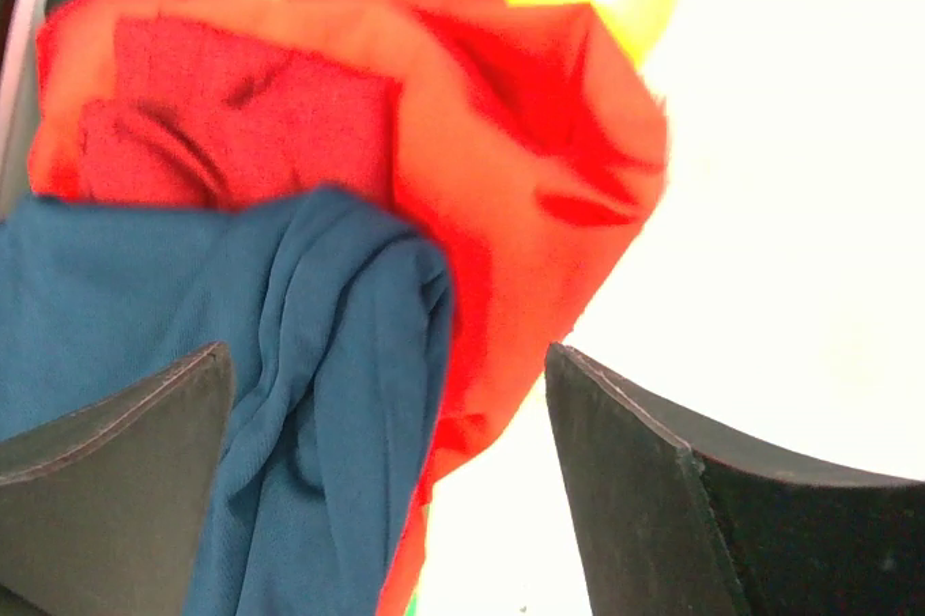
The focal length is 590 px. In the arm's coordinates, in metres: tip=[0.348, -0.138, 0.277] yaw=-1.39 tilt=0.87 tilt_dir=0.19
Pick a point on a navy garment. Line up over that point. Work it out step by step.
Navy garment: pixel (304, 279)
Where the gripper would land: (379, 331)
Offset right in the picture ≈ -0.031 m
Offset up in the picture ≈ 0.021 m
Picture right, in the arm's axes = (cos(yaw), sin(yaw)) = (cos(-1.39), sin(-1.39)) = (0.180, -0.984)
Picture up, in the arm's axes = (-sin(yaw), cos(yaw)) = (0.984, 0.180)
Move = offset right × picture right + offset up × picture up = -0.031 × (0.180, -0.984) + 0.021 × (0.984, 0.180) = (0.015, 0.034) m
Goal = tip + move = (0.348, -0.138) + (0.015, 0.034) = (0.363, -0.104) m
Length of the move = √(0.015² + 0.034²) = 0.037 m
Lined up before the move (within 0.02 m)? 0.037 ≥ 0.02, so no
